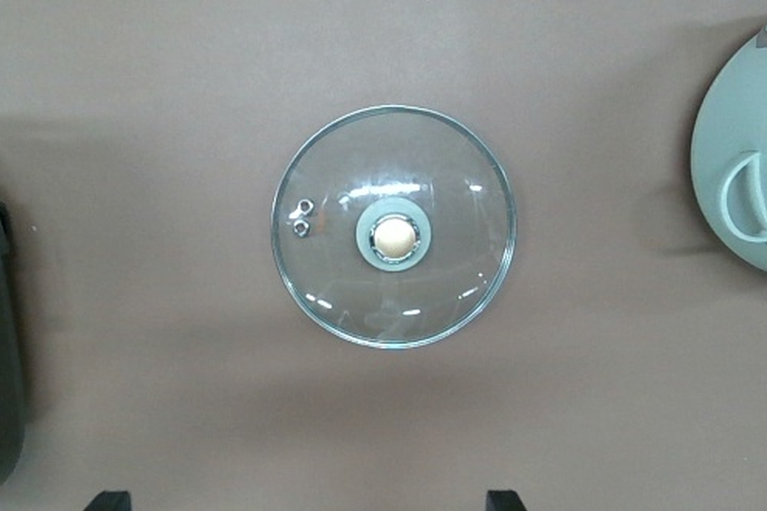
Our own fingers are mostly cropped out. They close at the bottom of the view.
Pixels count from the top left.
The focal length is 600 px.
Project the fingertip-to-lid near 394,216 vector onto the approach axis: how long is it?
Approximately 16.1 inches.
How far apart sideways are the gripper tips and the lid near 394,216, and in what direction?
Approximately 2.1 inches right.
